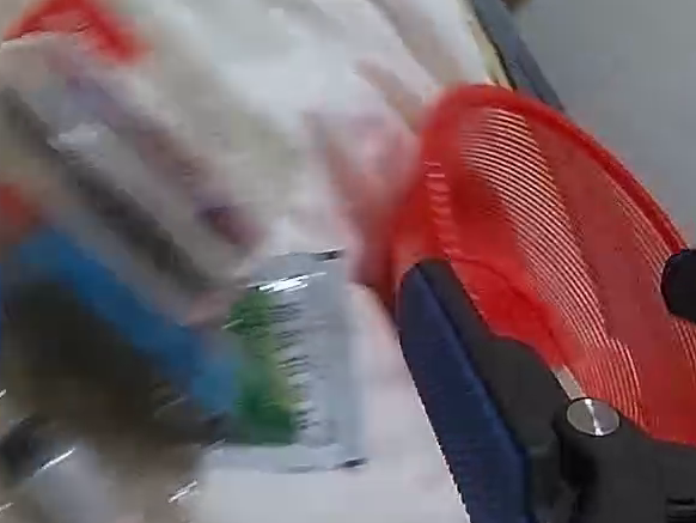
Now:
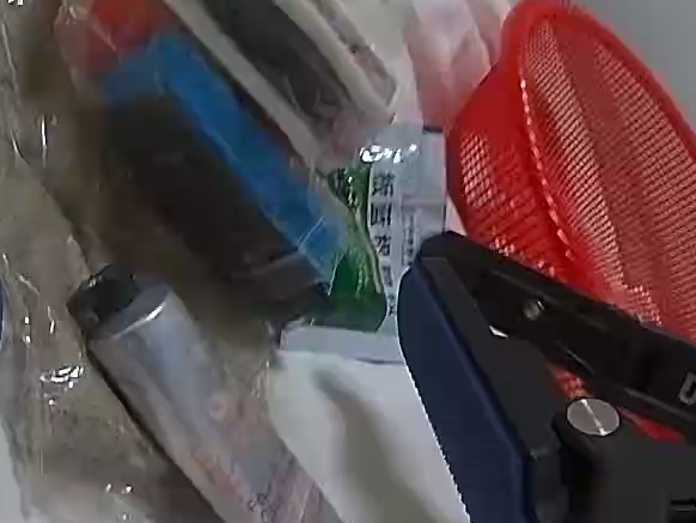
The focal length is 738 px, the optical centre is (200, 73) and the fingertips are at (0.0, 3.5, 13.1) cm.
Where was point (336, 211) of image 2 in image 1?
[231, 349]
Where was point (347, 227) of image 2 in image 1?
[247, 359]
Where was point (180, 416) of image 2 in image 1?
out of view
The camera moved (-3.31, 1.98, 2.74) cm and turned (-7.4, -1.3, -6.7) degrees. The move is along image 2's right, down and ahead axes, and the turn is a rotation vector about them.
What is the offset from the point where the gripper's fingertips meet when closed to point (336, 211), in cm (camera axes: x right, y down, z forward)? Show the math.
In image 1: (231, 349)
Lens distortion: small
Corrected for the turn = (231, 349) rotated by (7.4, 1.3, 6.7) degrees = (220, 248)
Parallax in x = 220 − 336 = -116 px
Pixels from centre = 220 − 200 = 20 px
Depth = (focal length × move right − pixels from centre × move ahead) / parallax = (738 × (-3.31) − 20 × 2.74) / (-116) = (-2442.78 − 54.8) / (-116) = -2497.58 / (-116) = 21.5 cm
Right of the camera ≈ 4.1 cm
Down from the camera ≈ 4.1 cm
Offset = (right, down, depth) − fingertips = (4.1, 4.1, 21.5) − (0.0, 3.5, 13.1) = (4.1, 0.6, 8.4) cm
Between the fingers? no
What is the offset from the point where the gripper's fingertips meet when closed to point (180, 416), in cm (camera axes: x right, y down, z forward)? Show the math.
In image 1: out of view, so can't triangulate
Depth ≈ 14.9 cm
Right of the camera ≈ -0.4 cm
Down from the camera ≈ 7.5 cm
Offset = (right, down, depth) − fingertips = (-0.4, 7.5, 14.9) − (0.0, 3.5, 13.1) = (-0.4, 4.0, 1.8) cm
Between the fingers? no
